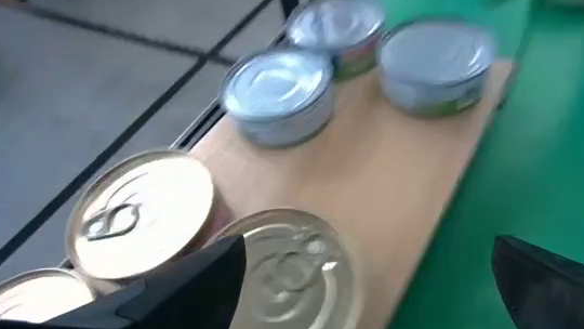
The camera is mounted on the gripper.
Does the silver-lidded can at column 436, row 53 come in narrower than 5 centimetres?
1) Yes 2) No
2
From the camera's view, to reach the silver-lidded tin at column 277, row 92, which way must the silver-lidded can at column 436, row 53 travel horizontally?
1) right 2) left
2
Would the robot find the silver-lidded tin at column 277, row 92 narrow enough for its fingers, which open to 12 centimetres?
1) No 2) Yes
2
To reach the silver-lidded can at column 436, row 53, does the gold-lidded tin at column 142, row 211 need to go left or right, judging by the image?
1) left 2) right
2
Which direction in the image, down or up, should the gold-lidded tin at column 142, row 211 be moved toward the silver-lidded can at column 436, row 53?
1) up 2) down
1
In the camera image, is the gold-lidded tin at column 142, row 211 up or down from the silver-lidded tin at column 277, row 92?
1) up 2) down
2
